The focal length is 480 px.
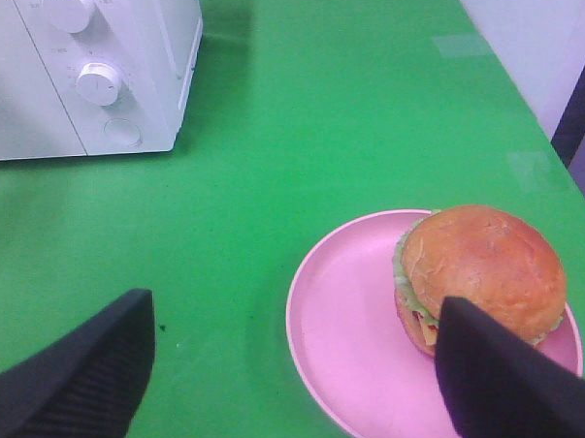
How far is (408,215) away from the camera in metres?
0.434

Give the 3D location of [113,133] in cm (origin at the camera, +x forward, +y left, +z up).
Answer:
(49.8, 18.2, 8.8)

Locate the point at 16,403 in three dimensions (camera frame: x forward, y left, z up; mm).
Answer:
(69, 38, -26)

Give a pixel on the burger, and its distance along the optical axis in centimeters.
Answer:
(479, 266), 31.1 centimeters

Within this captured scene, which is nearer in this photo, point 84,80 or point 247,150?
point 84,80

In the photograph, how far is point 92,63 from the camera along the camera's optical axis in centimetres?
43.6

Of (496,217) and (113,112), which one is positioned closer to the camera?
(496,217)

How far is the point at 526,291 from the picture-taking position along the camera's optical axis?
30.6 cm

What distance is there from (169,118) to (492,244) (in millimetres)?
338

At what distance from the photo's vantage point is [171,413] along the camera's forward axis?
0.363m

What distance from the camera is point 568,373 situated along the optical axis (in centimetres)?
8.7

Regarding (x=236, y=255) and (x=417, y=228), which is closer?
(x=417, y=228)

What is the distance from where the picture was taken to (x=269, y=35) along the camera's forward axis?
0.699 m

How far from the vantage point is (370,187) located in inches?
19.50

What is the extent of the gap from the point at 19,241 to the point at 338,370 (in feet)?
1.071

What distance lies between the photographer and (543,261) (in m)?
0.311

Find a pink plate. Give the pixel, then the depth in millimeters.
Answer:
[344, 334], 390 millimeters

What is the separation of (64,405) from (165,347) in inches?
13.25

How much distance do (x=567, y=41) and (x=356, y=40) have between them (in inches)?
10.50
